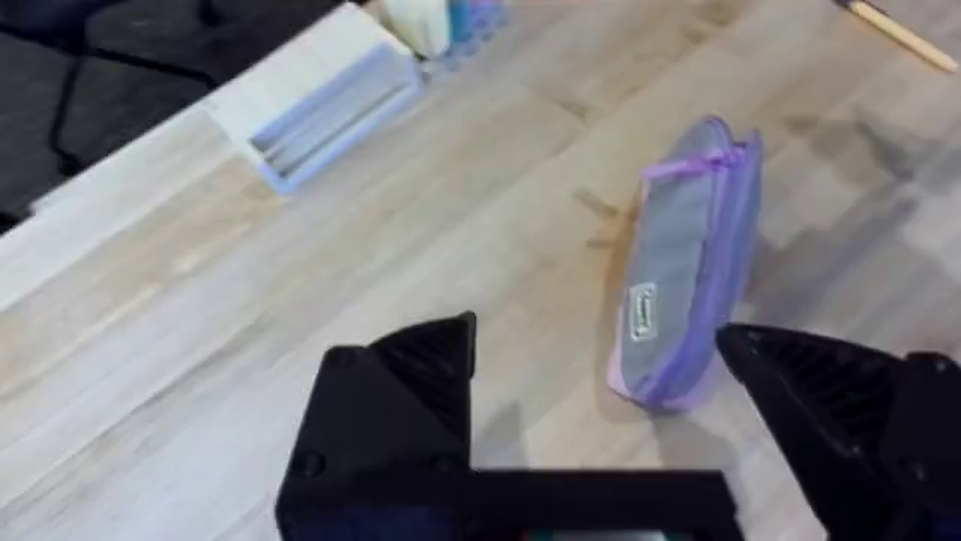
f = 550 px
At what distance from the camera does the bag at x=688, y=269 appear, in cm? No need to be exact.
~36 cm
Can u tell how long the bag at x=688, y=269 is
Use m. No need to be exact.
~0.21 m
